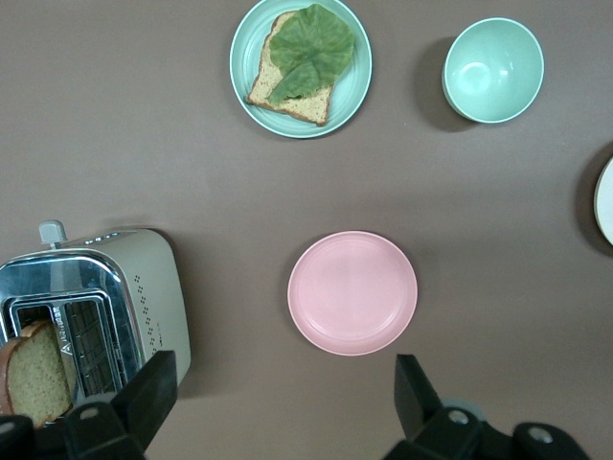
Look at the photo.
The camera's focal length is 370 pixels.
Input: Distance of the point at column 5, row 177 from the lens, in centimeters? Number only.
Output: 55.6
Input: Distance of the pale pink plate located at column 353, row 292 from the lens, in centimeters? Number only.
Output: 58.9
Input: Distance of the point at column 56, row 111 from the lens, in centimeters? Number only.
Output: 54.4
